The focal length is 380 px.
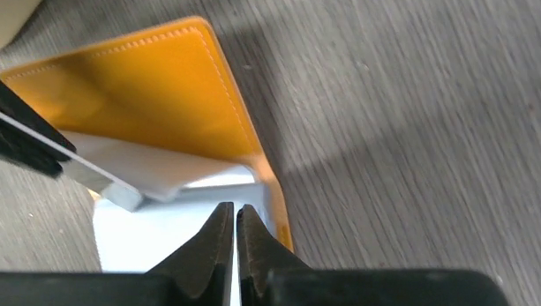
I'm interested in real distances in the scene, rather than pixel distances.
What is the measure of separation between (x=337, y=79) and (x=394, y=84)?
0.071ft

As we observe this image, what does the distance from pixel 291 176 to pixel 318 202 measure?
0.016 m

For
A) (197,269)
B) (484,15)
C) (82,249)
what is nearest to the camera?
(197,269)

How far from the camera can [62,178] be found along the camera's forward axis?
20.7 centimetres

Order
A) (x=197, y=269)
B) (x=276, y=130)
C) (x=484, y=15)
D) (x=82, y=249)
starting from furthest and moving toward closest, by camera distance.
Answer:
(x=82, y=249) → (x=276, y=130) → (x=484, y=15) → (x=197, y=269)

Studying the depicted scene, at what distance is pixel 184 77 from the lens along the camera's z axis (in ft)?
0.447

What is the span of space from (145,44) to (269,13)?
0.186ft

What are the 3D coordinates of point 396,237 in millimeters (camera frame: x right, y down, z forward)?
(53, 36, 165)

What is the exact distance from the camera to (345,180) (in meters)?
0.166

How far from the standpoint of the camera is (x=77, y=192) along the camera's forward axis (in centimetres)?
20.6

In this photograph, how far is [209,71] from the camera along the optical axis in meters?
0.133

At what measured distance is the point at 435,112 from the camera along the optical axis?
152 mm

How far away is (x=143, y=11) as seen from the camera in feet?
0.574

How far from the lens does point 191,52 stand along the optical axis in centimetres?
12.9

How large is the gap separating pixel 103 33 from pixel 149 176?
0.267 ft

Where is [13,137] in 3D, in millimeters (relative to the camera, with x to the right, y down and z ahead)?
(-82, -5, 116)

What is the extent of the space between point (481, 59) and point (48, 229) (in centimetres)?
23.5

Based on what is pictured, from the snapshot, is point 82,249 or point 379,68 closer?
point 379,68

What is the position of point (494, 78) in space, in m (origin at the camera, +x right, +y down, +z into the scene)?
(0.081, -0.027, 0.145)

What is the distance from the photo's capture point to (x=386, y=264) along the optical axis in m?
0.168

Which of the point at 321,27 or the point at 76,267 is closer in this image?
the point at 321,27

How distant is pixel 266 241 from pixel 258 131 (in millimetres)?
78

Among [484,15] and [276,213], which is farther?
[276,213]
